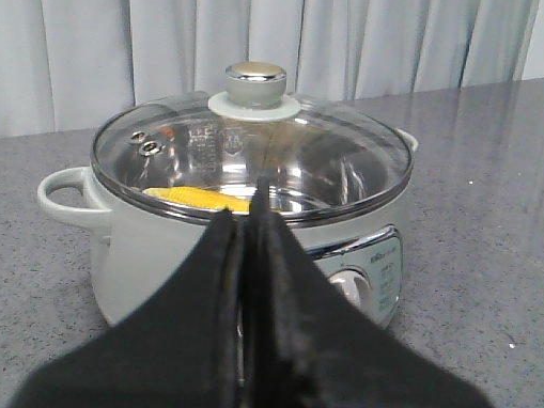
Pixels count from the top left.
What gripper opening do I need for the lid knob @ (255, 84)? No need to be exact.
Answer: Around 4 cm across.
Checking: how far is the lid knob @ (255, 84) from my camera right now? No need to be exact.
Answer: The camera is 37 cm from the lid knob @ (255, 84).
